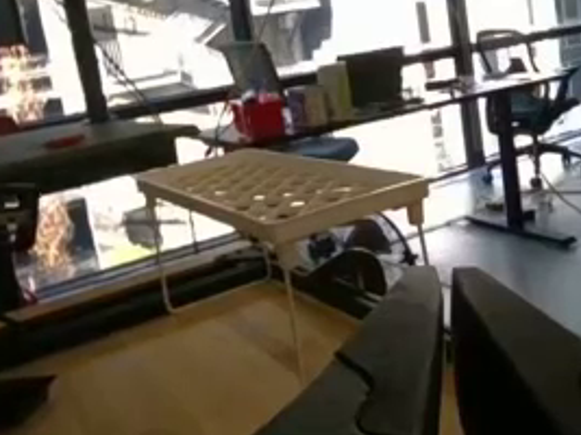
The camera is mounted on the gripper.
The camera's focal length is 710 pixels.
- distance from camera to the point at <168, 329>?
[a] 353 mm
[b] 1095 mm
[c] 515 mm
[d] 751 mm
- d
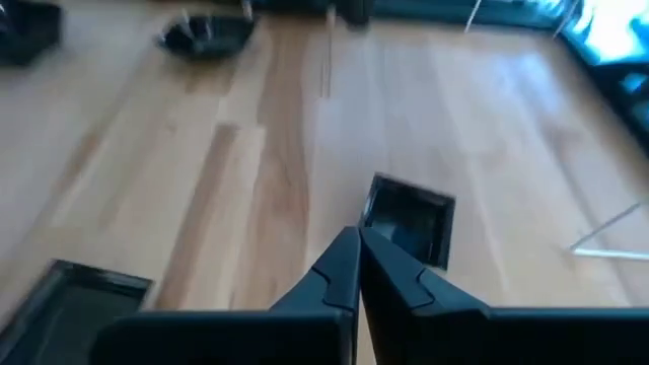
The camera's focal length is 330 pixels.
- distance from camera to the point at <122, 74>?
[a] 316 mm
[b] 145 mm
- a
